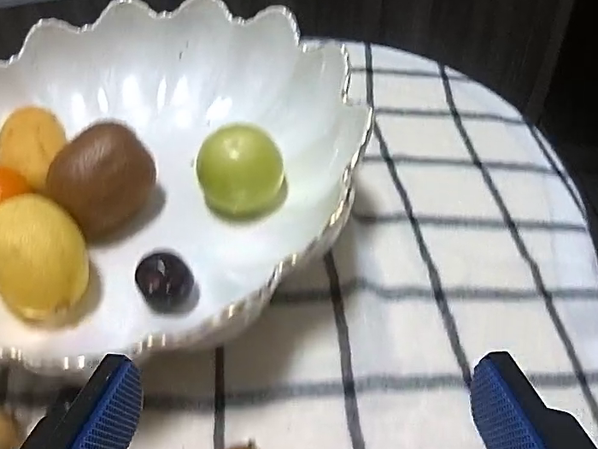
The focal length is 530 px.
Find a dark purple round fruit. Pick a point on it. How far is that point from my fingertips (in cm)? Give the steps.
Where the fingertips would meet: at (309, 363), depth ≈ 12.9 cm
Dark purple round fruit: at (161, 275), depth ≈ 24.2 cm
Forward = object depth − fingertip depth = 24.2 − 12.9 = 11.3 cm
Right of the fingertips ≈ -6.9 cm
Down from the fingertips ≈ -0.9 cm
Straight-line distance = √(forward² + right² + down²) = √(11.3² + (-6.9)² + (-0.9)²) = 13.3 cm
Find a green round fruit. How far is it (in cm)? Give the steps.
Location: (237, 159)
Opposite edges: (240, 124), (240, 217)
Size in the image = 217 − 124 = 93 px
Actual size ≈ 5.0 cm
Depth = focal length × actual size ÷ size in the image = 530 × 5.0 ÷ 93 = 28.5 cm
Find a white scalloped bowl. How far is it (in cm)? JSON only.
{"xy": [190, 70], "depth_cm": 36.7}
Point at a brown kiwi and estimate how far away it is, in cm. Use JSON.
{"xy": [100, 174], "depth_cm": 26.0}
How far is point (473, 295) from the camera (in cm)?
27.1
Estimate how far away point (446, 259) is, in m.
0.288
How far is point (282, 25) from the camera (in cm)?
33.1
